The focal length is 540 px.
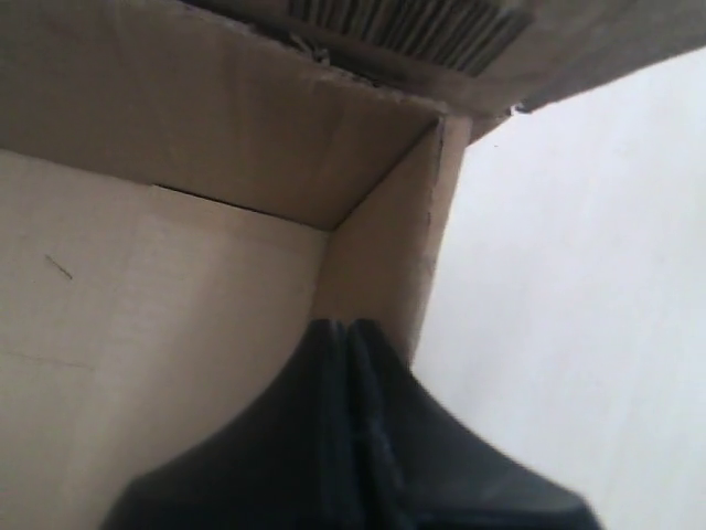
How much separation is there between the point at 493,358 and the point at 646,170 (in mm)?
151

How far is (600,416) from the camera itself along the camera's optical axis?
31.7 centimetres

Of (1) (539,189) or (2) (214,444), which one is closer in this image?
(2) (214,444)

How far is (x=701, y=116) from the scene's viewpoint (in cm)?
34.6

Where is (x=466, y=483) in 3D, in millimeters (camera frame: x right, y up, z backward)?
(13, -26, -60)

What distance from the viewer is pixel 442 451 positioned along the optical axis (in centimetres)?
6.9

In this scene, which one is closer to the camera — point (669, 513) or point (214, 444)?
point (214, 444)

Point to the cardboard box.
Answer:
[221, 120]

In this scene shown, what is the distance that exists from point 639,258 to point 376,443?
0.310m

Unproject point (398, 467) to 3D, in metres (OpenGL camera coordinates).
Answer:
(0.006, -0.026, -0.063)

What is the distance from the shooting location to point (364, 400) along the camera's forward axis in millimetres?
87

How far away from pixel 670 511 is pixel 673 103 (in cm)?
24.5

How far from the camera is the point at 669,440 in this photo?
12.64 inches

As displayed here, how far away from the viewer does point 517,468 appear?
0.215ft

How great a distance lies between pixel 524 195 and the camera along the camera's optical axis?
32.4cm

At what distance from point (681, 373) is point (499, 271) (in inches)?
4.96

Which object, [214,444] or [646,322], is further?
[646,322]

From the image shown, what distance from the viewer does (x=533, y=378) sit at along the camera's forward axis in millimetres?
314
